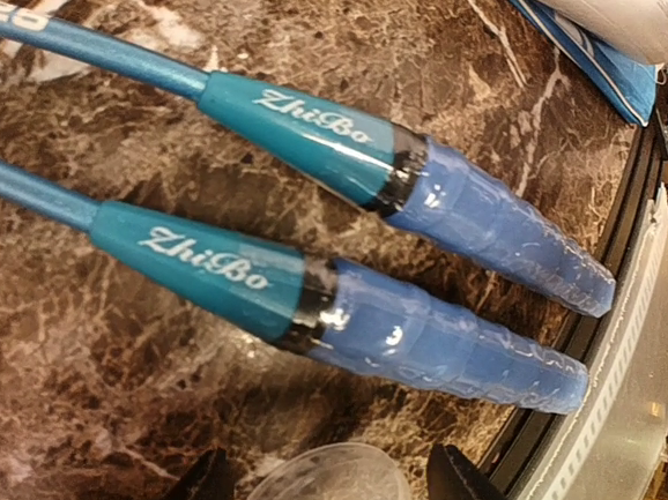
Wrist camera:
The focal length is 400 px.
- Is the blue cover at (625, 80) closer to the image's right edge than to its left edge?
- Yes.
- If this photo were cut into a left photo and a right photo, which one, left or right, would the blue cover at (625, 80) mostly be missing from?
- Left.
